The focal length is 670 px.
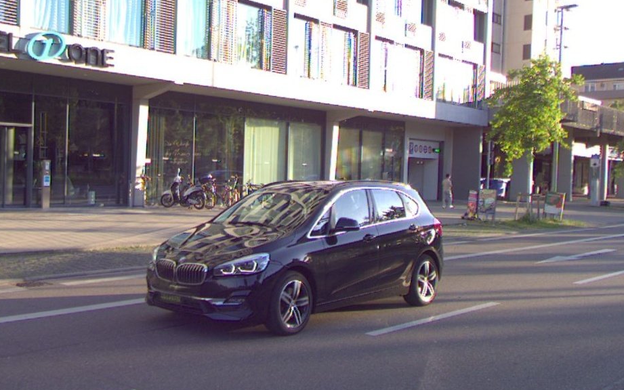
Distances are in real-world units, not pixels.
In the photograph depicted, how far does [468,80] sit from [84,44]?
2586cm

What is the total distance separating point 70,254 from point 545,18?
6718cm

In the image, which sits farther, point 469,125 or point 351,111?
point 469,125

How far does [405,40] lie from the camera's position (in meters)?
33.0

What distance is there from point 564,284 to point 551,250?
595 centimetres

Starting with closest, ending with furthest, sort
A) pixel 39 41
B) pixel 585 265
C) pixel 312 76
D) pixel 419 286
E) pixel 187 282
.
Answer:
pixel 187 282 → pixel 419 286 → pixel 585 265 → pixel 39 41 → pixel 312 76

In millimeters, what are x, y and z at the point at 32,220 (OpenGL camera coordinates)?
(-7080, -633, -16163)

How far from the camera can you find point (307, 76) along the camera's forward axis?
27.2 metres

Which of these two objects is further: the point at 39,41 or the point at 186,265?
the point at 39,41

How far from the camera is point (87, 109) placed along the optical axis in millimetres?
59027

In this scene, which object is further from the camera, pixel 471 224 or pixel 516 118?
pixel 516 118

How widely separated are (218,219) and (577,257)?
32.4 feet

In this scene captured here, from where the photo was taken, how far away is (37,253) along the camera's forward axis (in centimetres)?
1175

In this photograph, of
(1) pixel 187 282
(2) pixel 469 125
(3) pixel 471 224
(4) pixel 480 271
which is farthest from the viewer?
(2) pixel 469 125

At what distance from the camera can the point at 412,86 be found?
35.3 m

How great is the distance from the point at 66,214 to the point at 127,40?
5.88m

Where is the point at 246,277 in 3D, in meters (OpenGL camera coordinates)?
(-0.65, -0.79, -6.68)

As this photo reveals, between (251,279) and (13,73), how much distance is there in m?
16.0

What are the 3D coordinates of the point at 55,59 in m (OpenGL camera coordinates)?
(-7.22, 3.71, -18.05)

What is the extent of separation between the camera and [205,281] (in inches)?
270

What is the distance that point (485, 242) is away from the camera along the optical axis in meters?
18.8

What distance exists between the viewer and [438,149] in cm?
4133

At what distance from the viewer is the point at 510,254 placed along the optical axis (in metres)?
15.7
